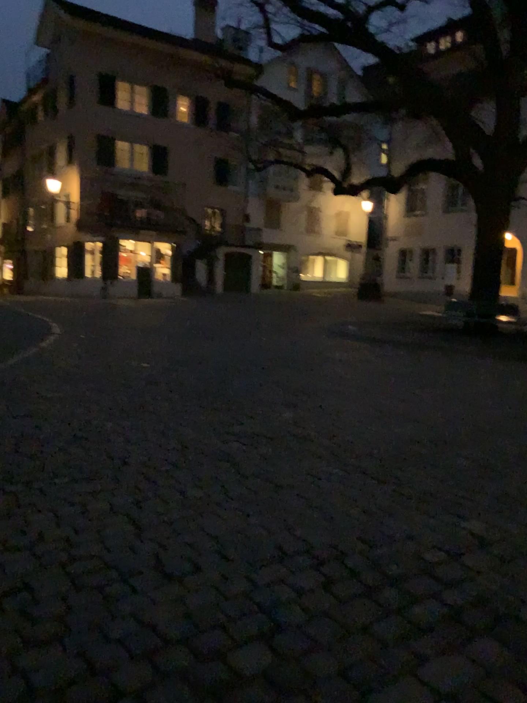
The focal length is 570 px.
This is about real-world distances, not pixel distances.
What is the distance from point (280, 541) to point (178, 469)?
1.13 m

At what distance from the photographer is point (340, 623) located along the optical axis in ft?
7.11

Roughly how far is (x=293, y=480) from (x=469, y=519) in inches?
41.4

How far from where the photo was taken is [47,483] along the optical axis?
3.37 m

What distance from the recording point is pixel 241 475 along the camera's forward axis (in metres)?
3.67

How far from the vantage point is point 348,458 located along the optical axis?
161 inches

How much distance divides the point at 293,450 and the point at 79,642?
2.43 meters

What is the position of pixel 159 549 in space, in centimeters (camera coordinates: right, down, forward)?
(-48, 95, 265)

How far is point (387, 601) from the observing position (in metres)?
2.32

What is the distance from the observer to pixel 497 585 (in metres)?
2.48

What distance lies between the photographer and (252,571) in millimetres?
2492

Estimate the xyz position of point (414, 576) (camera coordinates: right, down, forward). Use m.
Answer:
(0.67, 1.02, 2.52)

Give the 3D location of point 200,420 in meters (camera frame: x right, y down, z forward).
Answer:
(-0.53, 0.65, 4.91)

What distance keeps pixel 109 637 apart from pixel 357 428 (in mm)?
3208

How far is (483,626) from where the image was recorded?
86.4 inches

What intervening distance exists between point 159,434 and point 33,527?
5.59ft

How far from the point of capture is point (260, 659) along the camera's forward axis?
1936mm
